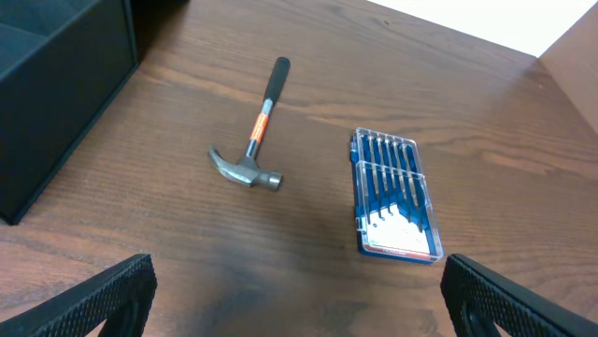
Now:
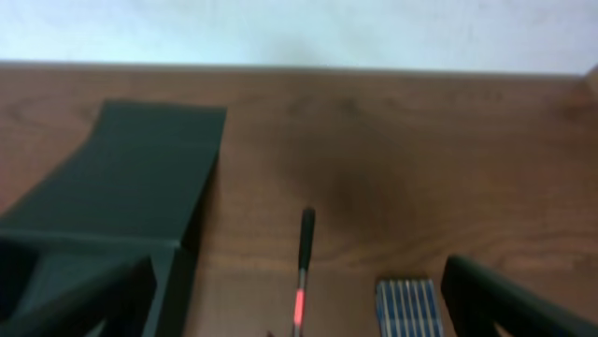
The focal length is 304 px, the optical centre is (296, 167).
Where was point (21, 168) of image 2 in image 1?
out of view
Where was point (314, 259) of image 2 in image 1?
[283, 101]
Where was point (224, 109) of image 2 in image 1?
out of view
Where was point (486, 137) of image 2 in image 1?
[462, 67]
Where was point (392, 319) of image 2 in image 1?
[368, 161]
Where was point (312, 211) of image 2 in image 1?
[287, 61]
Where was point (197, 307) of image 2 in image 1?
[126, 104]
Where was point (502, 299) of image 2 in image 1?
on the gripper
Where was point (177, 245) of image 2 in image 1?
out of view
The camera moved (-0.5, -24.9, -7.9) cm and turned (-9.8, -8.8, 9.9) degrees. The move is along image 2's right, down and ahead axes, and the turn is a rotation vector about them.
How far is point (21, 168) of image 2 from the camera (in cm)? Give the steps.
In image 1: out of view, so can't triangulate
Estimated depth ≈ 43.1 cm
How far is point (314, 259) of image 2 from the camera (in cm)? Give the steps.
In image 1: (283, 101)
Lens distortion: small
Corrected for the turn = (283, 101) rotated by (9.8, 8.8, -9.9) degrees = (314, 43)
Parallax in y = 43 − 259 = -216 px
Pixels from centre = 43 − 167 = -124 px
Depth = (focal length × move down − pixels from centre × move ahead) ÷ parallax = (304 × (-24.9) − (-124) × (-7.9)) ÷ (-216) = (-7569.6 − 979.6) ÷ (-216) = -8549.2 ÷ (-216) = 39.6 cm
